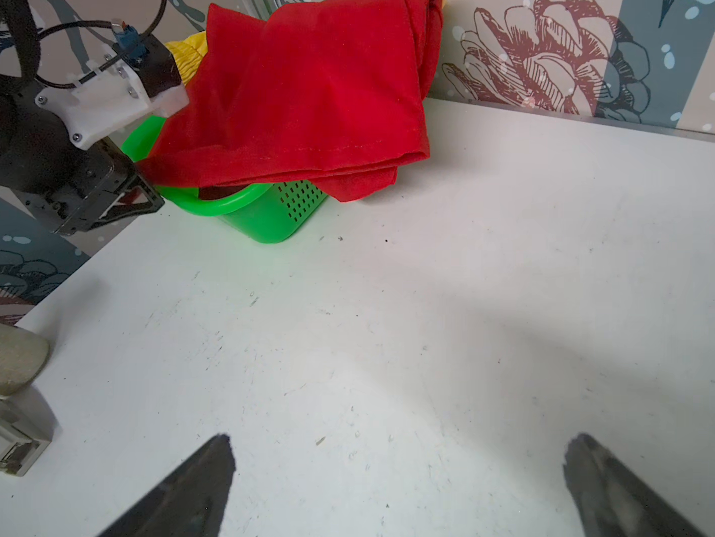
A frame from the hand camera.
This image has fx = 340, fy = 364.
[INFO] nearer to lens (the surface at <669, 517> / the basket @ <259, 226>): the surface at <669, 517>
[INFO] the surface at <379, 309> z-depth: 32.0 centimeters
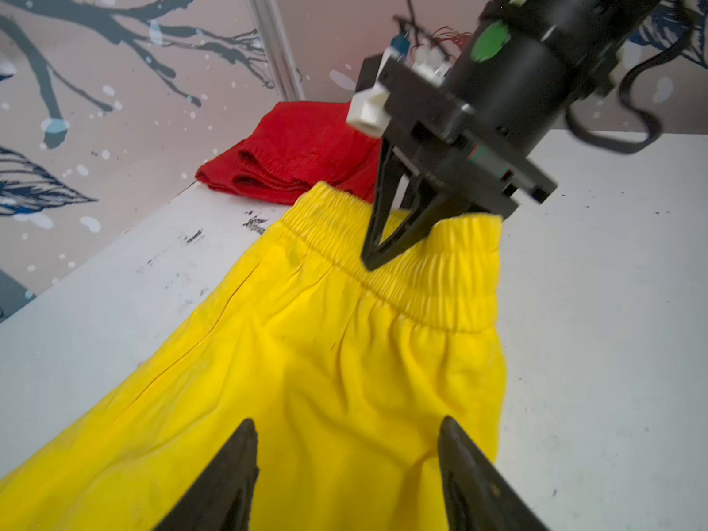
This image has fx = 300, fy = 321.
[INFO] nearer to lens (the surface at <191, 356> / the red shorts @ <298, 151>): the surface at <191, 356>
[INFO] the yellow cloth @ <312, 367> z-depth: 20.0 centimeters
